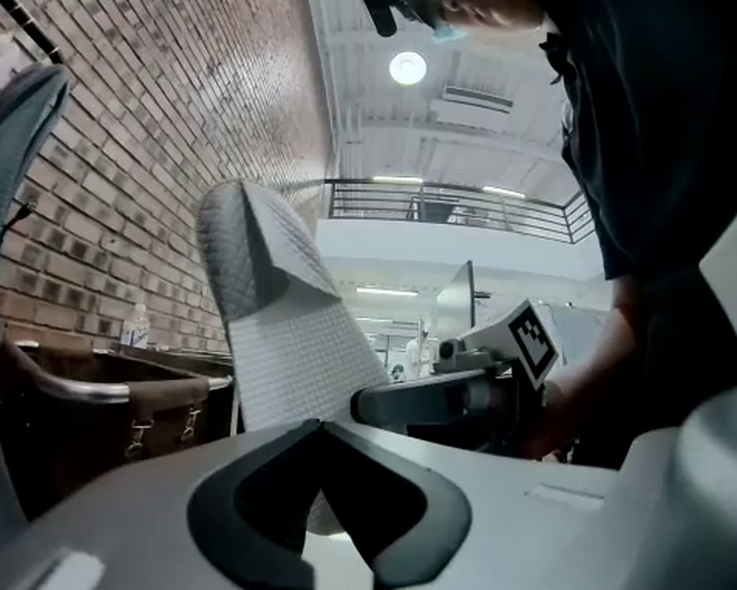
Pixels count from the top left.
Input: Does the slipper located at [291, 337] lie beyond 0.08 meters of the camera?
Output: Yes.
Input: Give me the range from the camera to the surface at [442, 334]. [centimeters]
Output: 215.8 centimeters.
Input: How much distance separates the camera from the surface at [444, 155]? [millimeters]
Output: 4692 millimeters.
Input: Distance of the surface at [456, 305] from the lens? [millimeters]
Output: 1834 millimeters.
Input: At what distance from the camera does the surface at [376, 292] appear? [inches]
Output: 185.6 inches.
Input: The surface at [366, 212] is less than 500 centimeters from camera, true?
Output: Yes.
